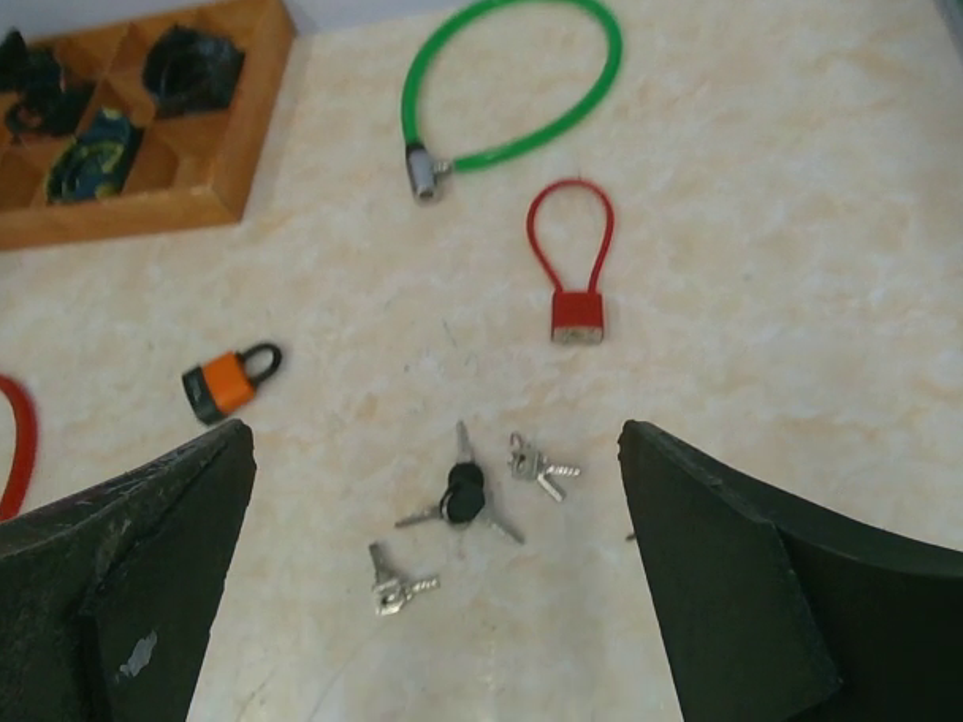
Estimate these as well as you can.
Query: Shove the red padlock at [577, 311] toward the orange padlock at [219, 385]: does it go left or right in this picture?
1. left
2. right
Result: 1
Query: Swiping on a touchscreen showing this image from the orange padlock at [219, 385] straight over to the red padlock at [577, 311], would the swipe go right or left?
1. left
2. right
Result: 2
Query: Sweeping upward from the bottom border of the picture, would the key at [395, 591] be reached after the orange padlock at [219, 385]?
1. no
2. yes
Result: 1
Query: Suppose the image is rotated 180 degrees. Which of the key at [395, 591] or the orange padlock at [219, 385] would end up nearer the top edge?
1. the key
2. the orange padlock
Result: 1
